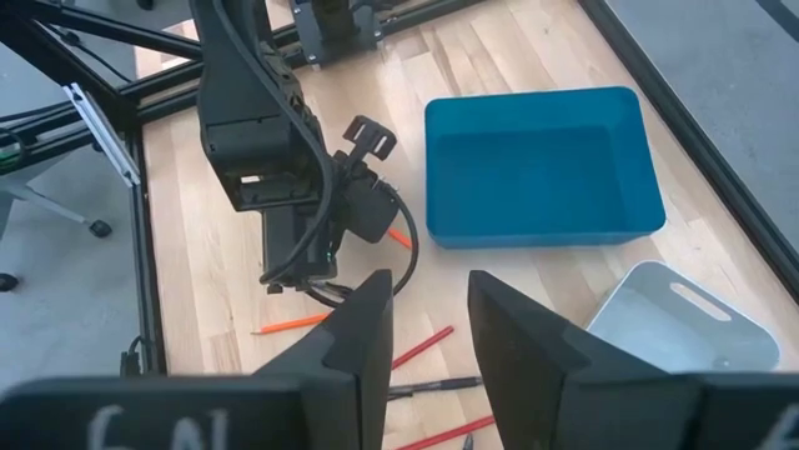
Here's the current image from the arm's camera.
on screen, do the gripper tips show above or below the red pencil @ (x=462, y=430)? Above
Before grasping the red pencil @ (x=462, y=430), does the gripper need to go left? No
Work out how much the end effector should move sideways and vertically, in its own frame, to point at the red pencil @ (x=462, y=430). 5.8 centimetres right, then 30.7 centimetres down
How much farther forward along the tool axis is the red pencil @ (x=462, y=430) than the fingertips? 23.6 centimetres
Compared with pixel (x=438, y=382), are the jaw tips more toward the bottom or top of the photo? Top
